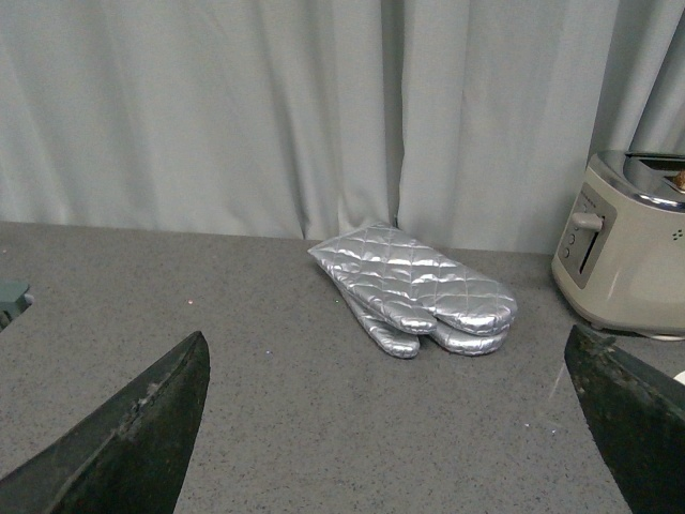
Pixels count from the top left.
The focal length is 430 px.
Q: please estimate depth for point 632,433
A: That's 78 millimeters.
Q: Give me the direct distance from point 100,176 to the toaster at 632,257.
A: approx 742 millimeters
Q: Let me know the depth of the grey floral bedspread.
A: No grey floral bedspread in view, so I can't say.
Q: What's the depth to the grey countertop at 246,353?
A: The grey countertop at 246,353 sits about 485 millimeters away.
